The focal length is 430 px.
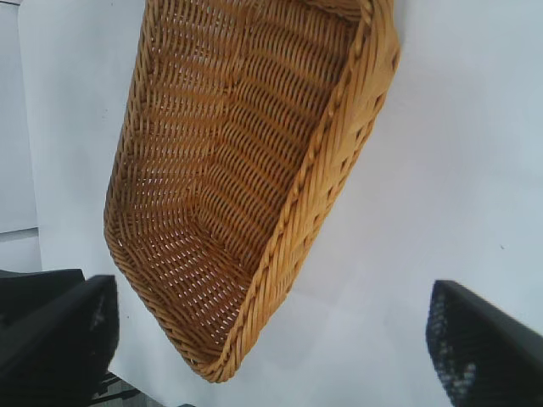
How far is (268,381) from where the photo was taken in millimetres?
383

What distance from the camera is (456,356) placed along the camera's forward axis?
0.105 m

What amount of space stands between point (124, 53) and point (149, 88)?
190 millimetres

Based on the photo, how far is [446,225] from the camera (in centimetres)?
26.3

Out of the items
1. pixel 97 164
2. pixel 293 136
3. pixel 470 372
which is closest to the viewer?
pixel 470 372

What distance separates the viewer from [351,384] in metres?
0.322

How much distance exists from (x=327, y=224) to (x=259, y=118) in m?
0.104

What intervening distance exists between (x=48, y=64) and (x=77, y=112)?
0.108 m

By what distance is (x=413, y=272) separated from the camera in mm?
279

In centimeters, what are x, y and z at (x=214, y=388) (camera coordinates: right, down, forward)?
(-6.4, 19.9, 44.3)

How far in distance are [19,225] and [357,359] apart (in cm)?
67.9

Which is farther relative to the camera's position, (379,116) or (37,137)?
(37,137)

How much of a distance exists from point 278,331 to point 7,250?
2.022 feet

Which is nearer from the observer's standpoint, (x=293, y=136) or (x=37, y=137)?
(x=293, y=136)

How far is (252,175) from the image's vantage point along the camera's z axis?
0.362 metres

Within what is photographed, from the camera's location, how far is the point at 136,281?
35.0cm

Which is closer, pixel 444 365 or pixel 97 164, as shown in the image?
pixel 444 365

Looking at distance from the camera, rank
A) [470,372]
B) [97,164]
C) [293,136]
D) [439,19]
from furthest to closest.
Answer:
[97,164] > [293,136] > [439,19] > [470,372]

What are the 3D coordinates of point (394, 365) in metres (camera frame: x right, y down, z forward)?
(0.080, 0.117, 0.297)

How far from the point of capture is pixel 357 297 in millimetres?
308

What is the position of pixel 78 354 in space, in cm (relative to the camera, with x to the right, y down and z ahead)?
(-4.5, 3.6, 9.8)

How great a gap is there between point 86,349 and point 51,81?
623 mm

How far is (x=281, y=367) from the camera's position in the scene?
0.369 m
